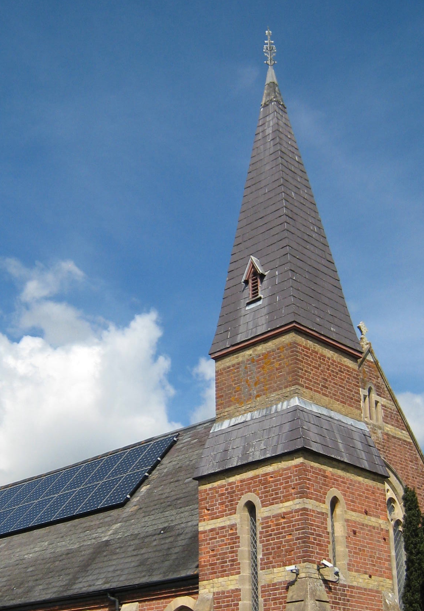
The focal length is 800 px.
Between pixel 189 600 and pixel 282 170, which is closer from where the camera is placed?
pixel 189 600

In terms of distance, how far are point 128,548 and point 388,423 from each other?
726cm

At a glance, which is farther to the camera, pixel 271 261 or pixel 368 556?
pixel 271 261

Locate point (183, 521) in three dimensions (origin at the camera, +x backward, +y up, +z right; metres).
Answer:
(-19.65, -5.39, -0.70)

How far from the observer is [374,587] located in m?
15.9

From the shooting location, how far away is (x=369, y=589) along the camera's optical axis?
51.7 ft

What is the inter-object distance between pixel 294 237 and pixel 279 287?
1612 millimetres

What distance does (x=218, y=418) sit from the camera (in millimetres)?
17992

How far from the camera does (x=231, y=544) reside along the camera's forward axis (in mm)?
15917

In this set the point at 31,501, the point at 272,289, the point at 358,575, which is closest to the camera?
the point at 358,575

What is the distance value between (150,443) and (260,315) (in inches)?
395

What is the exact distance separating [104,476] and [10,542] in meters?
4.02

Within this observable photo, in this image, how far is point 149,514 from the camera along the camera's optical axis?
70.3ft

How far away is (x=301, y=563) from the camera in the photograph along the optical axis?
47.5 feet

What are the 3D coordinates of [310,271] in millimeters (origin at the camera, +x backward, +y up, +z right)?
(-19085, 769, 2301)

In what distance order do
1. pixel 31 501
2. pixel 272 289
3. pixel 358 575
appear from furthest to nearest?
1. pixel 31 501
2. pixel 272 289
3. pixel 358 575

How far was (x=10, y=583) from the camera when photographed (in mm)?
22993

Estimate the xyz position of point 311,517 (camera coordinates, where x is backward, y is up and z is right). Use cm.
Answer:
(-1501, -399, 187)

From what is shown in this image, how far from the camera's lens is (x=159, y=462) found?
24860mm

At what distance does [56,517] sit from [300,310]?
487 inches

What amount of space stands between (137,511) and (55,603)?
344cm

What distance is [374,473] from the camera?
677 inches
